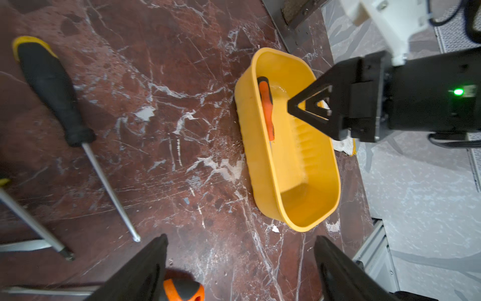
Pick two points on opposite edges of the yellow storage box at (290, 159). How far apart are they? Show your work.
Physical size ≈ 24.0 cm
Endpoints: (268, 48), (305, 231)
Size in the image = √((305 − 268)² + (231 − 48)²) = 187 px
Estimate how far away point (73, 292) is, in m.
0.138
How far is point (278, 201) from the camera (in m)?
0.203
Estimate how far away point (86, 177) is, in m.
0.156
